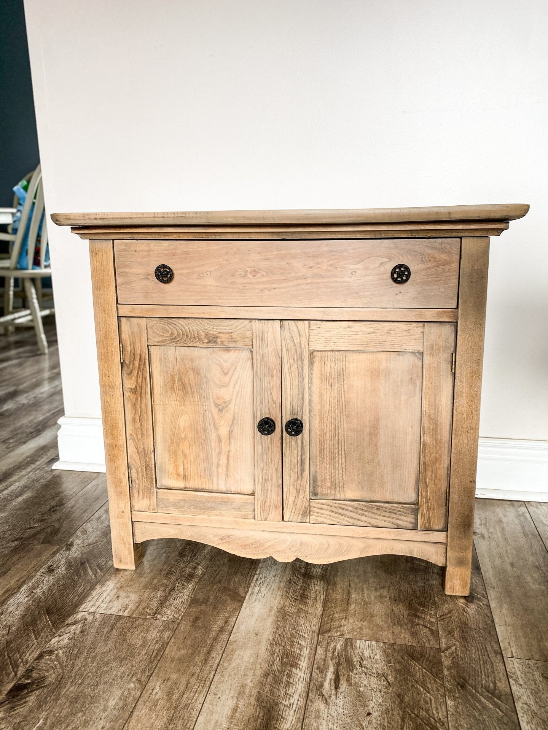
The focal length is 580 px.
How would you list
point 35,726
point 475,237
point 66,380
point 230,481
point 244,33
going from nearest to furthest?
1. point 35,726
2. point 475,237
3. point 230,481
4. point 244,33
5. point 66,380

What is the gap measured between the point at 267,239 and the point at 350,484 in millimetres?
497

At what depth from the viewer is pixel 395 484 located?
1.12 metres

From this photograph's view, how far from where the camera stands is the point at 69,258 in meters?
1.72

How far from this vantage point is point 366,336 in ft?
3.51

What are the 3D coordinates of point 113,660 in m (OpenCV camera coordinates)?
(-0.27, 0.50, 0.98)

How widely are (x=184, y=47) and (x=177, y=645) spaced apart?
4.72ft

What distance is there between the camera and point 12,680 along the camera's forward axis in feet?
3.07

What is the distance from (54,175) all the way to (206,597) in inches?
49.1

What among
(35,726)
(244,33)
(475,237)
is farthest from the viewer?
(244,33)

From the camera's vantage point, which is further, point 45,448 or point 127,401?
point 45,448

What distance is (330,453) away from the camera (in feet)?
3.70

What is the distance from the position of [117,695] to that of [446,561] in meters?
0.64

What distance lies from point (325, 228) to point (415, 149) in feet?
2.03

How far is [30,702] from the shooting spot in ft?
2.93

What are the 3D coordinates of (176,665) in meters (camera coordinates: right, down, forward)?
(-0.16, 0.50, 0.96)

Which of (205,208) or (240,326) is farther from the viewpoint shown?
(205,208)

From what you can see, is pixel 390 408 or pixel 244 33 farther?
pixel 244 33

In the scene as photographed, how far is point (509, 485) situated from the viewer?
1.59m

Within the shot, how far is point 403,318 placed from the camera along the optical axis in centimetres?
105

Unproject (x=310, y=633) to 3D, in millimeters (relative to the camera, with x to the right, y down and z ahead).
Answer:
(65, 481, 1040)

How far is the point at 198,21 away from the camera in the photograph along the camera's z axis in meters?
1.53

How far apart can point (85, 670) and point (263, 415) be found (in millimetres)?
527
